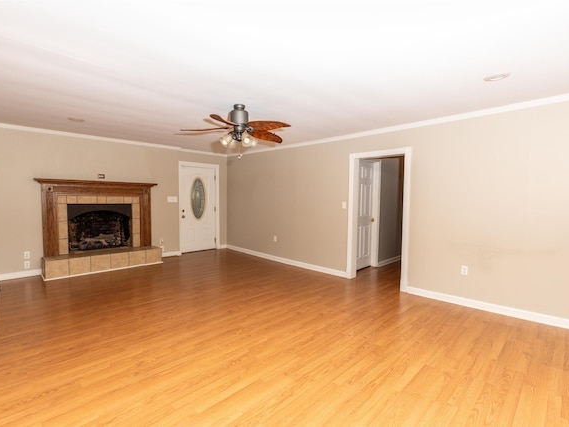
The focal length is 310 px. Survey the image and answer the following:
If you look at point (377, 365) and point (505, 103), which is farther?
point (505, 103)

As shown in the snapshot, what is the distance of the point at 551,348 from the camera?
293cm

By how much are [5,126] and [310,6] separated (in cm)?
534

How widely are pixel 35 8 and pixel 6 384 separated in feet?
8.37

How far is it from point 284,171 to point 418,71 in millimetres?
3846

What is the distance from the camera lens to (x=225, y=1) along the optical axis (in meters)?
1.68

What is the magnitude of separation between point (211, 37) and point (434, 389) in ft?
9.69

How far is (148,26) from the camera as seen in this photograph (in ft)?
6.28

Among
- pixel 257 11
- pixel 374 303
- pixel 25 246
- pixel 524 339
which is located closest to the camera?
pixel 257 11

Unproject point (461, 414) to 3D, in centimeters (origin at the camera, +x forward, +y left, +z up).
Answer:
(204, -115, -131)

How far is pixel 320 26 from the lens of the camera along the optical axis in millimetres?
1934

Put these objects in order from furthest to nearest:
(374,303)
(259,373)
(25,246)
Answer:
(25,246) > (374,303) > (259,373)

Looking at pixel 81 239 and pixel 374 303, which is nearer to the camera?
pixel 374 303

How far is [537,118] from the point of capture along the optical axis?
3.46 metres

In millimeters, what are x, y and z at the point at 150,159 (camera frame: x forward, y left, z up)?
(6235, 2770, 1114)

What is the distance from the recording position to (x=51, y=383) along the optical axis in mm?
2210

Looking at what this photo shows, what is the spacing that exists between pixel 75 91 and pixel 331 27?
106 inches

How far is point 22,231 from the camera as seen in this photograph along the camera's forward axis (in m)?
4.86

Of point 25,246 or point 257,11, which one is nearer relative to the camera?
point 257,11

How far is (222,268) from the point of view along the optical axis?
5.74 metres

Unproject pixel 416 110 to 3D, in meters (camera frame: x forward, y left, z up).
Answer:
(3.73, -1.58, 1.24)

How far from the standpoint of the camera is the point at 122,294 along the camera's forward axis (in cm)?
418

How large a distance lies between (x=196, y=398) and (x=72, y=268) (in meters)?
4.06
